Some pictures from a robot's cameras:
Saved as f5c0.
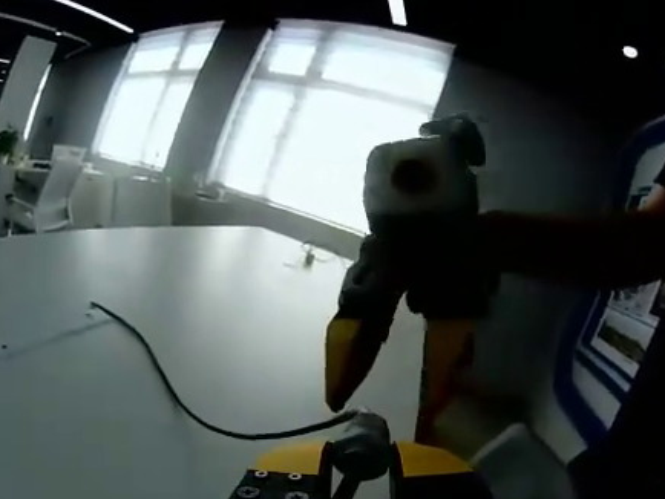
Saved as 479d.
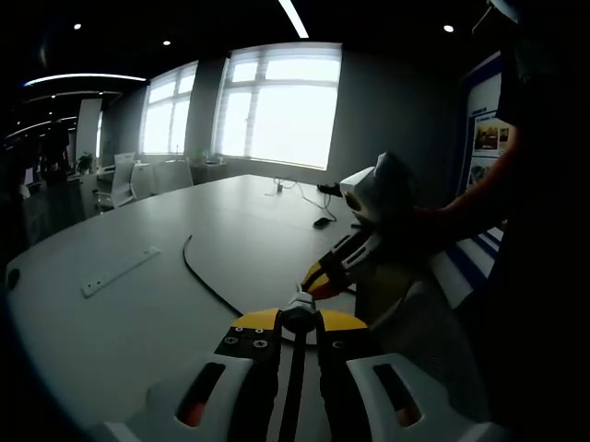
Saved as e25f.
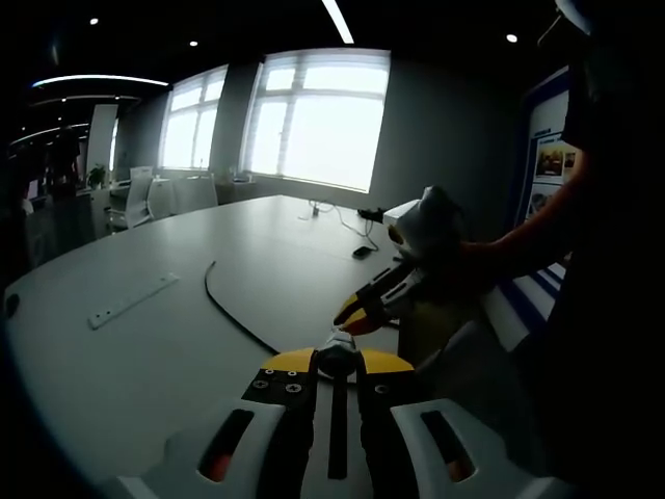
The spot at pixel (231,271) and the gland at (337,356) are 1.9 ft apart.
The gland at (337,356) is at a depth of 0.4 ft.
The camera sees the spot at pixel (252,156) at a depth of 8.9 ft.
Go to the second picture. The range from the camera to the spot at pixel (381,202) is 0.6 ft.
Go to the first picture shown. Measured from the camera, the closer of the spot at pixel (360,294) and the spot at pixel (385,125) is the spot at pixel (360,294).
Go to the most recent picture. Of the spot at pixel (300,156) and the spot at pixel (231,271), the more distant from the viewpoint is the spot at pixel (300,156).
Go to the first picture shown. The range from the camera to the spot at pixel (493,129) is 6.8 ft.
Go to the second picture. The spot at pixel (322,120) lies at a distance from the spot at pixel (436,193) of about 5.4 ft.
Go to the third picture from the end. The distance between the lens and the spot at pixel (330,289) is 3.9 ft.
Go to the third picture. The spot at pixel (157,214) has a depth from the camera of 8.0 ft.
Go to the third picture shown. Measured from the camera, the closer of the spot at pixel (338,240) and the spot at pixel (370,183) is the spot at pixel (338,240).
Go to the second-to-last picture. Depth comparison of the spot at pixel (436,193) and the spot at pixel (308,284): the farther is the spot at pixel (436,193).
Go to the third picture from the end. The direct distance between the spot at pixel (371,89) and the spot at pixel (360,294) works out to 8.9 ft.
